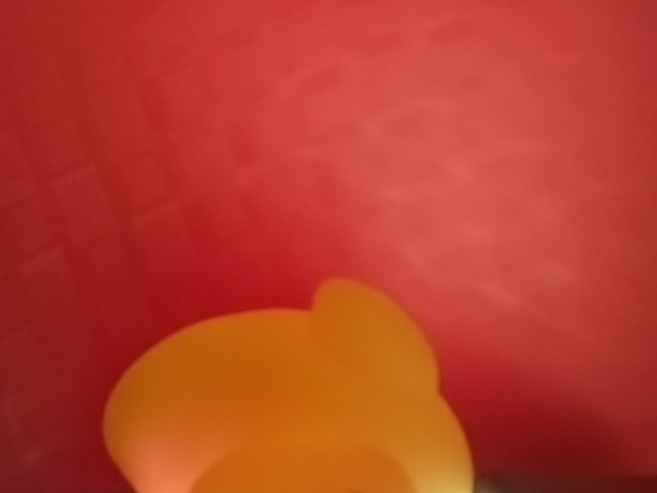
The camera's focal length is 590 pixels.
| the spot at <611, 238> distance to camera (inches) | 3.2 |
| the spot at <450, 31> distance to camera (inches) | 3.1 |
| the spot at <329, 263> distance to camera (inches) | 3.2 |
